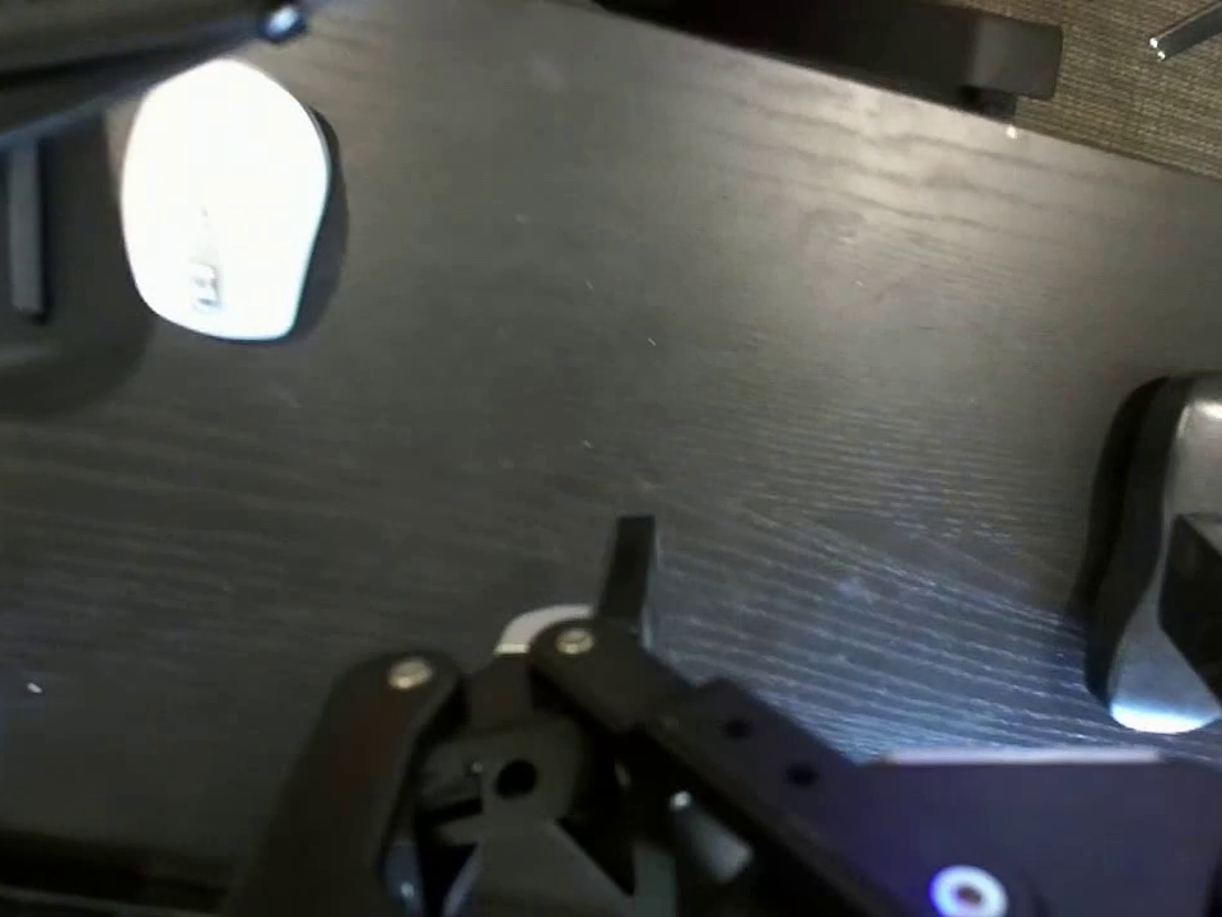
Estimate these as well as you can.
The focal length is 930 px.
The true length of the white computer mouse, not its pixel size, is 0.098 m.
Relative to the camera, the white computer mouse sits at a depth of 0.330 m.
